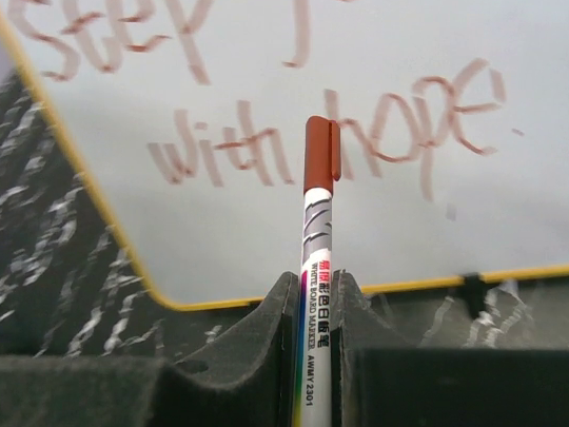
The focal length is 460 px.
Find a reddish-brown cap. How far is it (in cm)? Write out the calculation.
Pixel: (322, 130)
Edges: (305, 154), (339, 155)
Size in pixels = √((339 − 305)² + (155 − 154)²) = 34 px
True size ≈ 1.3 cm
Depth = focal length × true size / size in pixels = 460 × 1.3 / 34 = 17.6 cm
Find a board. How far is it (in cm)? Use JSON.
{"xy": [469, 69], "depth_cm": 24.1}
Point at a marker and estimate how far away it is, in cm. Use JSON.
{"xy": [311, 411], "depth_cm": 10.4}
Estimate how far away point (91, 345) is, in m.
0.423
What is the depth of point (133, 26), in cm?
26.0
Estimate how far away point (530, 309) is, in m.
0.320
